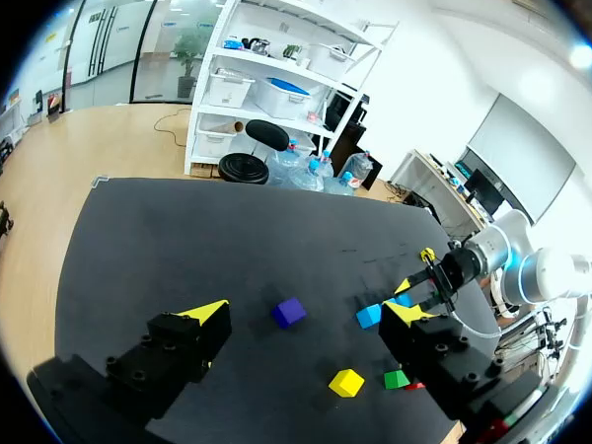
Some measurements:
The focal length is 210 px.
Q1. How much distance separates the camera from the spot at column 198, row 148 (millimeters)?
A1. 1374

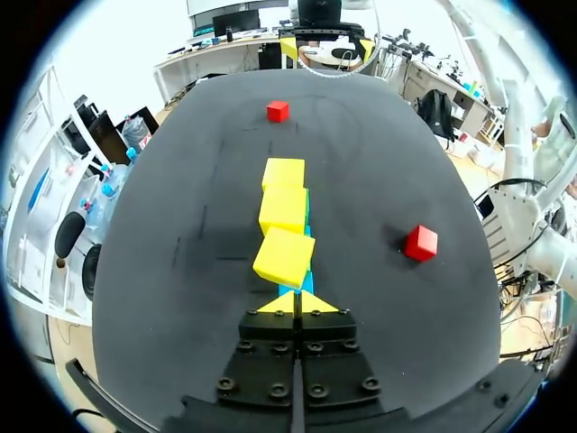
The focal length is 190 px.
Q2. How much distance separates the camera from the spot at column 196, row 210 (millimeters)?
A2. 230

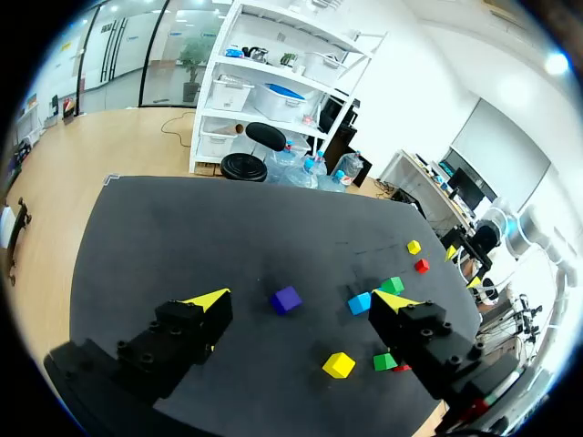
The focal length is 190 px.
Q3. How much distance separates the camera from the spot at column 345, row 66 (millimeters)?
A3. 1072

